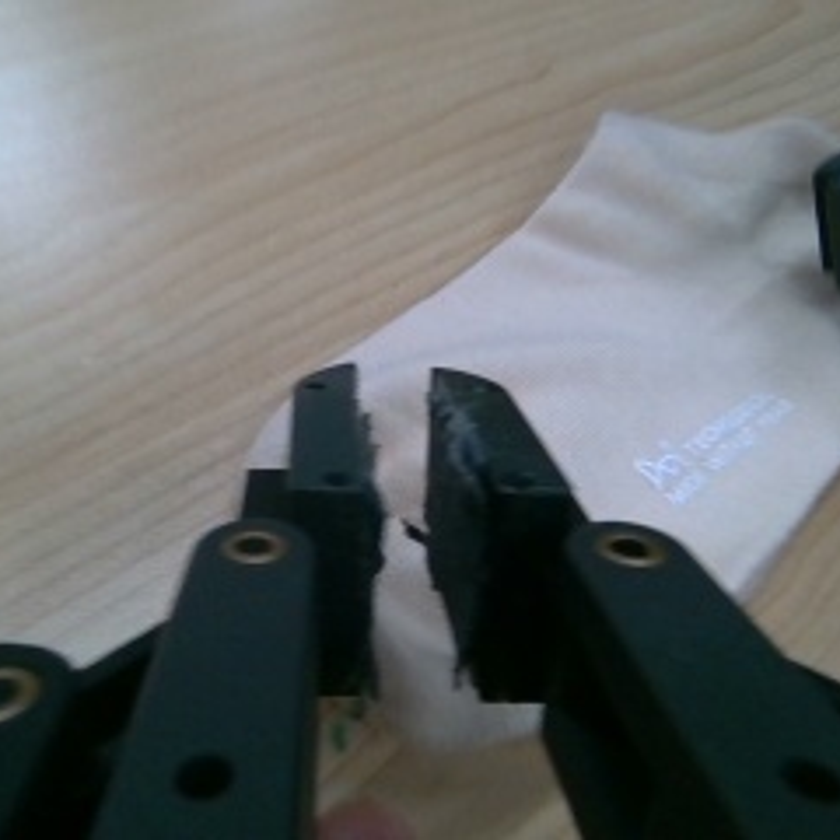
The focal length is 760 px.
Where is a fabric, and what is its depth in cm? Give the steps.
Pixel: (701, 376)
Edge pixels: (477, 263), (761, 577)
Apparent size = √((761 − 477)² + (577 − 263)²) = 423 px
True size ≈ 8.4 cm
Depth = focal length × true size / apparent size = 760 × 8.4 / 423 = 15.1 cm
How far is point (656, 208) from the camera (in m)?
0.175
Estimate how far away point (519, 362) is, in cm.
14.6
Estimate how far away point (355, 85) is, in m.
0.208
